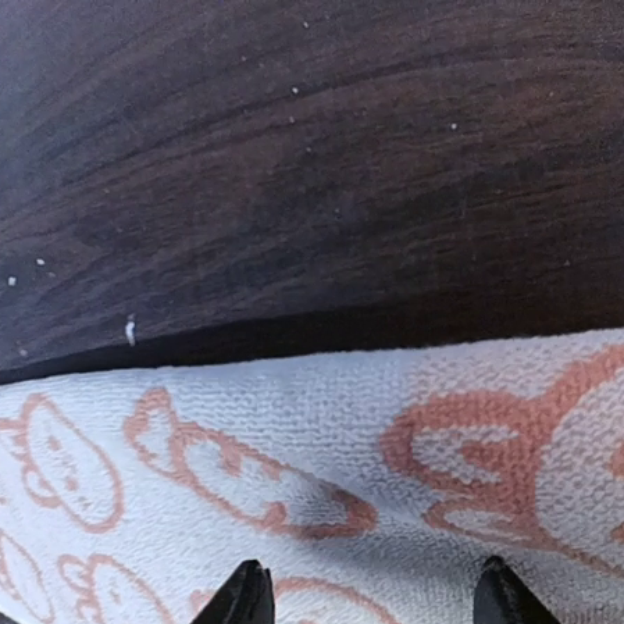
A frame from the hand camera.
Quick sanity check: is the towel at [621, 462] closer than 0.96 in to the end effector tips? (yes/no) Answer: no
